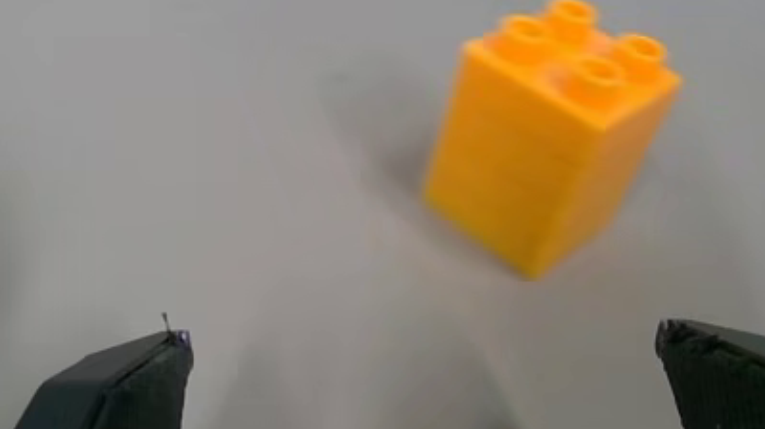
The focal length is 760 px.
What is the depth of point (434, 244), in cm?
16.3
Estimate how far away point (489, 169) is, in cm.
15.3
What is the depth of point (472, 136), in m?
0.152
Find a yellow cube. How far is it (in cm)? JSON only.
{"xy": [558, 106], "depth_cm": 13.7}
